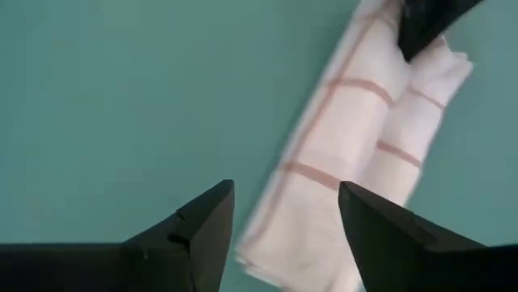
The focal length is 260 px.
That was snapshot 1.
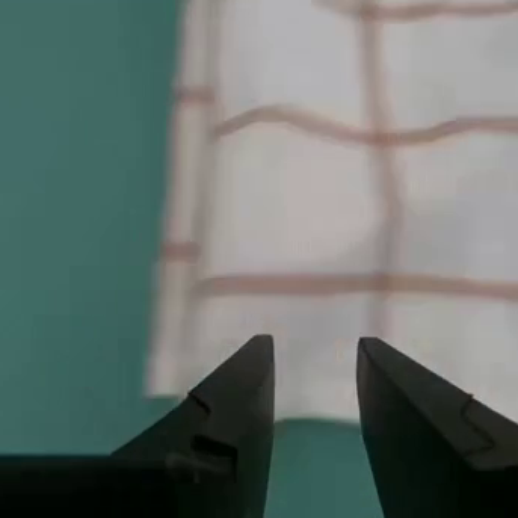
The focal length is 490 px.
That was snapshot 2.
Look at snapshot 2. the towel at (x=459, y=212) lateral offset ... Right 0.064 m.
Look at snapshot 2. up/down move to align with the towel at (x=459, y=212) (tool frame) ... Up 0.012 m.
